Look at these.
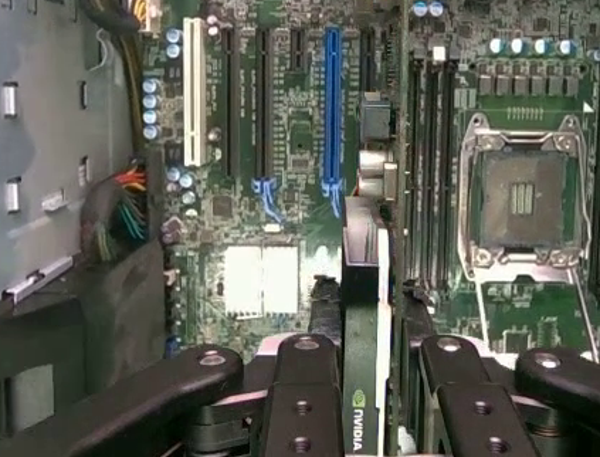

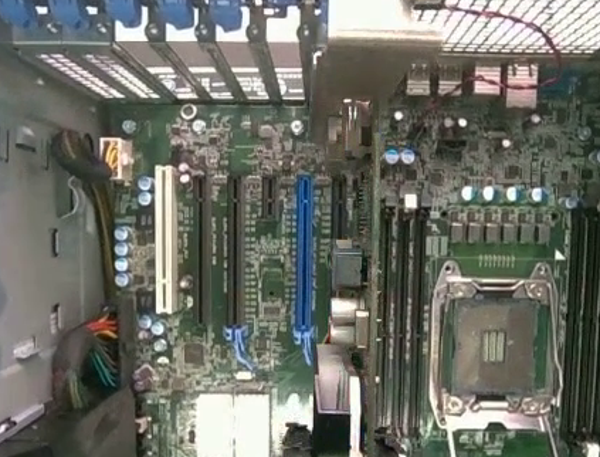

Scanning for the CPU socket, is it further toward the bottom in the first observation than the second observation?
no

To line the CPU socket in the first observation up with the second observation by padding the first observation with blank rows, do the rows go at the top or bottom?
top

